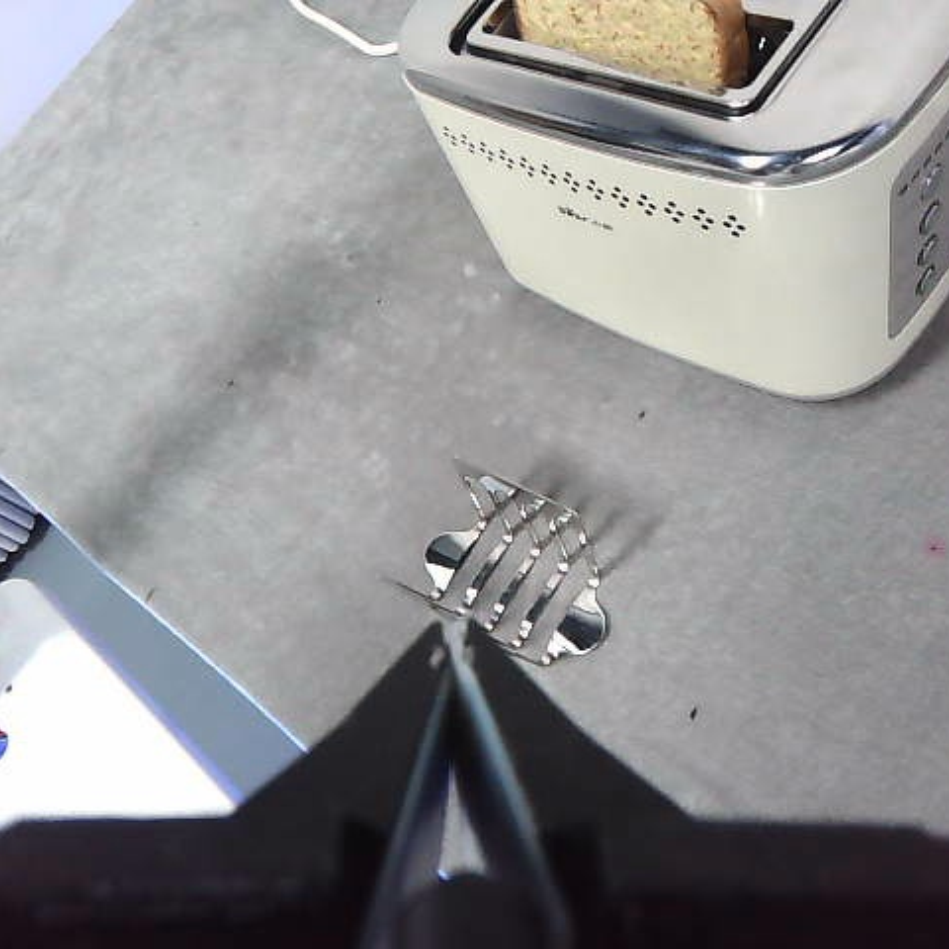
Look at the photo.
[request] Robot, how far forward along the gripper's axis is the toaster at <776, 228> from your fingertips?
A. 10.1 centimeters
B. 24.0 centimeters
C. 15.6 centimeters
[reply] B
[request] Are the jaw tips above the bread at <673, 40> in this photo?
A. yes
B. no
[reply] B
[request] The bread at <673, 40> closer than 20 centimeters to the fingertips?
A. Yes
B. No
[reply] B
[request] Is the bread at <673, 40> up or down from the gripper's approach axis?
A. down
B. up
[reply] B
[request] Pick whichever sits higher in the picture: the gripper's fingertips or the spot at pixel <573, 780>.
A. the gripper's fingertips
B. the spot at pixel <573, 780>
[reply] A
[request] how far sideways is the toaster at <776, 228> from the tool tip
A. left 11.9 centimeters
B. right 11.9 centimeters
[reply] B
